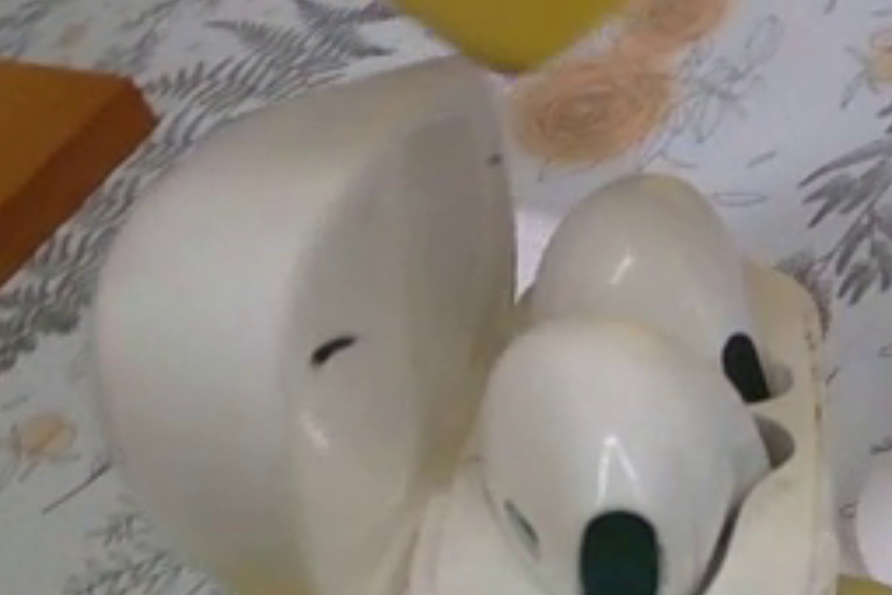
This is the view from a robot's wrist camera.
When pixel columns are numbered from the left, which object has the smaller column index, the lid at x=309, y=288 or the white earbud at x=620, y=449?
the lid

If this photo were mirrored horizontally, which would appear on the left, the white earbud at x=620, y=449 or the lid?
the white earbud

